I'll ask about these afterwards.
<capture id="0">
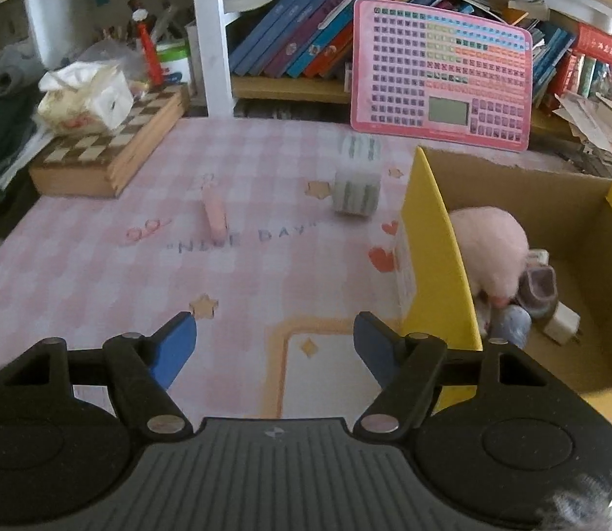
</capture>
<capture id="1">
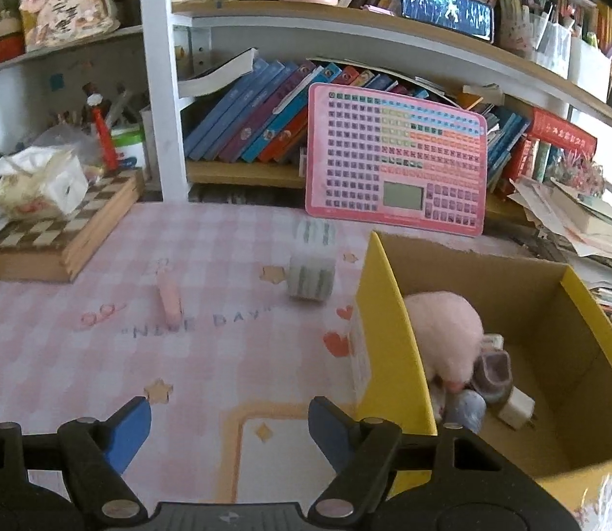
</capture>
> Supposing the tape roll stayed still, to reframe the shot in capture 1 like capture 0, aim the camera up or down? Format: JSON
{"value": "down"}
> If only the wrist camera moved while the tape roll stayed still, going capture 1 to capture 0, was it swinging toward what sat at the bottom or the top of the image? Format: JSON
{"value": "the bottom"}
